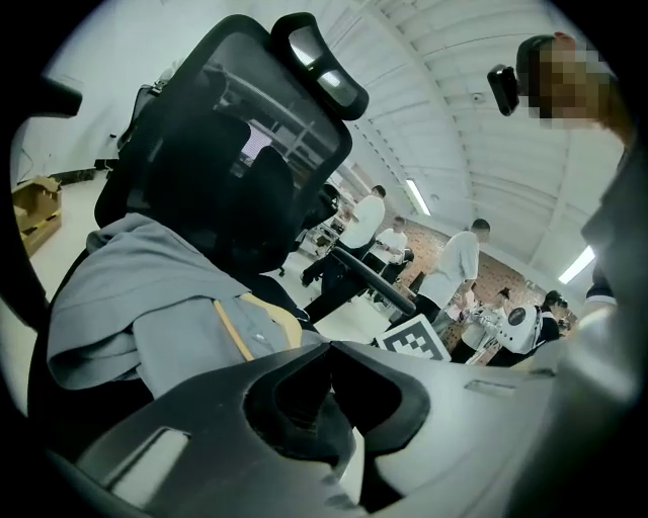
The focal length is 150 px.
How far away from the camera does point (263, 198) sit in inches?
12.98

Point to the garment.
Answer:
(132, 293)

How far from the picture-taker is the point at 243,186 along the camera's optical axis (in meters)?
0.285

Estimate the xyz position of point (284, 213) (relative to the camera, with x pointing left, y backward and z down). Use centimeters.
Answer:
(11.1, -38.2, -12.5)

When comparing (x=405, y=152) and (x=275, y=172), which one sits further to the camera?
(x=405, y=152)

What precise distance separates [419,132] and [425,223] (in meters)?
2.467

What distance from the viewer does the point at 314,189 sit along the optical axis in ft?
1.353

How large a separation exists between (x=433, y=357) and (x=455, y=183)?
10.685 feet

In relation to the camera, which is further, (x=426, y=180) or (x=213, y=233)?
(x=426, y=180)

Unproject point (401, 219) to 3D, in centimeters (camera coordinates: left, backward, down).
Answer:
(-115.8, -216.9, -65.5)

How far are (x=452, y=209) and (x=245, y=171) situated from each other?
157.16 inches

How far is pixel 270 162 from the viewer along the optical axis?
0.301 m

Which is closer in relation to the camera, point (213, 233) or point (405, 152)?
point (213, 233)

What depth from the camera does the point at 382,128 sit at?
6.962 ft

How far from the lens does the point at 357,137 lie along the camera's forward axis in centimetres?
252.7

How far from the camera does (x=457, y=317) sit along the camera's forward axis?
6.220 feet

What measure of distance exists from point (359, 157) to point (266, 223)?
337.7 cm

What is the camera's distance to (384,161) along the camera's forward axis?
294.1 centimetres
